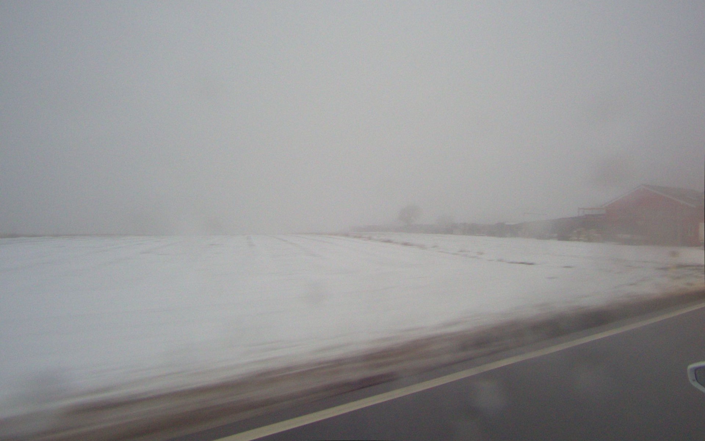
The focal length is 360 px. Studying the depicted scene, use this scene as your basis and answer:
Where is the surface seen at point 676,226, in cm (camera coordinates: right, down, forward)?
(3722, 34, 4192)

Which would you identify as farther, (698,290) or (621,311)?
(698,290)

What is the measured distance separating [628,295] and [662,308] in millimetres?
668

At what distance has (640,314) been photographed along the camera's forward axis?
6162 millimetres

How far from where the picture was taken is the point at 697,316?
5899 mm

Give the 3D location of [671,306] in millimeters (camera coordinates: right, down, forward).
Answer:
(5869, 1483, 6712)

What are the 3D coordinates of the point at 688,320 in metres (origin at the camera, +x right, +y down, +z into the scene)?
(5.37, 1.50, 5.83)

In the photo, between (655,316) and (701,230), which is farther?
(701,230)

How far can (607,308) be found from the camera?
21.4ft

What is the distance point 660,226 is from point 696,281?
43.8 meters

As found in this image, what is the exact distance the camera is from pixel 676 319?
5778 millimetres

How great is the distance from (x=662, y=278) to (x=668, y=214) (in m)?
44.1

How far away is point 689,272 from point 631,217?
43820mm

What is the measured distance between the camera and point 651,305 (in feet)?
22.6

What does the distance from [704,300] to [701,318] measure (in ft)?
6.86

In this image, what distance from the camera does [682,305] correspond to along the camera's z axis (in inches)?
271

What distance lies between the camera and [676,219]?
41816mm

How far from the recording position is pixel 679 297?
7.73m

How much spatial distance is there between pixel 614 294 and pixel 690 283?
3.72m

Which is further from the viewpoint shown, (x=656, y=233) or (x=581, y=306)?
(x=656, y=233)

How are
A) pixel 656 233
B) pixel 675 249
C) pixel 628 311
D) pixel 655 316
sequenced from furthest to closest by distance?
pixel 656 233
pixel 675 249
pixel 628 311
pixel 655 316

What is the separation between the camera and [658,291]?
8.06 metres

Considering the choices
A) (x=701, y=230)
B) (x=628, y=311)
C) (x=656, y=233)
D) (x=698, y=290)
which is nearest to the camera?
(x=628, y=311)
